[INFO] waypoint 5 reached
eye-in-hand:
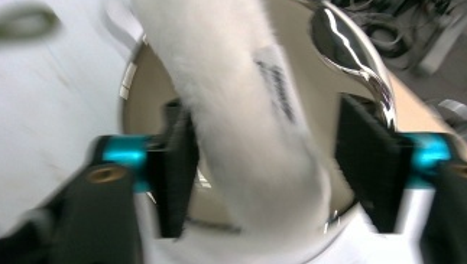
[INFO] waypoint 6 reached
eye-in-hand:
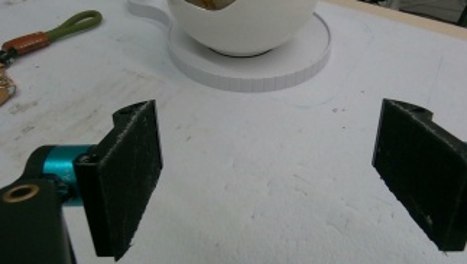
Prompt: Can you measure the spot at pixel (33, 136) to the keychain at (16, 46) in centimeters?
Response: 12.4 centimeters

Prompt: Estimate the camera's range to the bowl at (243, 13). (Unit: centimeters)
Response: 23.1 centimeters

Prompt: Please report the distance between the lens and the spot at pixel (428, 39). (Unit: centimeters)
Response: 33.6 centimeters

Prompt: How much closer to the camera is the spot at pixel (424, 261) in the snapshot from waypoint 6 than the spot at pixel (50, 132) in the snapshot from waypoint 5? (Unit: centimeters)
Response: 3.5 centimeters

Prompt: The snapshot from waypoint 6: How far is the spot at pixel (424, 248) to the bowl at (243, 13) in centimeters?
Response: 19.3 centimeters

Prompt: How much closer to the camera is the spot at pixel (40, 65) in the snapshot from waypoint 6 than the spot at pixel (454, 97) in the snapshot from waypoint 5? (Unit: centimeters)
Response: 100.8 centimeters

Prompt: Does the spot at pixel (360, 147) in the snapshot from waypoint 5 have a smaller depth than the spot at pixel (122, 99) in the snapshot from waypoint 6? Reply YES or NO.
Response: YES

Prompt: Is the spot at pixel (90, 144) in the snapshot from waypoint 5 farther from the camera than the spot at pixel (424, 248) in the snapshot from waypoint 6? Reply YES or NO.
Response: YES

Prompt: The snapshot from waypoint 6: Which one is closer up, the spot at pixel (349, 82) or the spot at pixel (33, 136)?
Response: the spot at pixel (33, 136)

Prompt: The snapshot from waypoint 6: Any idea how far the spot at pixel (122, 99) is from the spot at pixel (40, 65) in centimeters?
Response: 10.6 centimeters

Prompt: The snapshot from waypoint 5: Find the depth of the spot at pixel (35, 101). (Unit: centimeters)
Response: 21.4 centimeters

